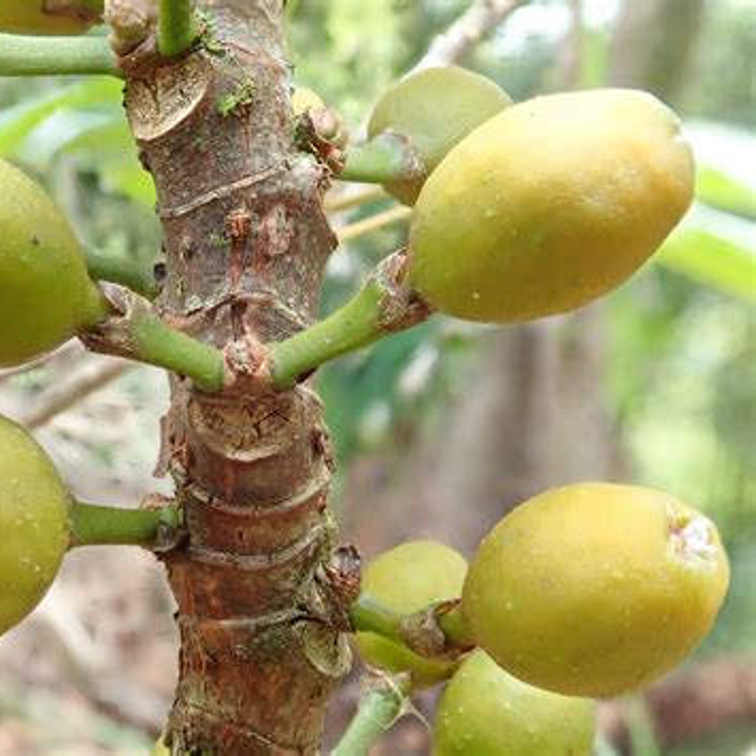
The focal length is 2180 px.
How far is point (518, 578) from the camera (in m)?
0.211
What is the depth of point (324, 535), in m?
0.228
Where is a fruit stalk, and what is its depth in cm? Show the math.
Pixel: (350, 324)
Opposite edges: (273, 375), (409, 290)
Apparent span = √((409 − 273)² + (375 − 290)²) = 160 px
Actual span ≈ 1.6 cm
Distance from the camera = focal length × actual span ÷ apparent span = 2180 × 1.6 ÷ 160 = 21.8 cm
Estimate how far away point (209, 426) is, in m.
0.221
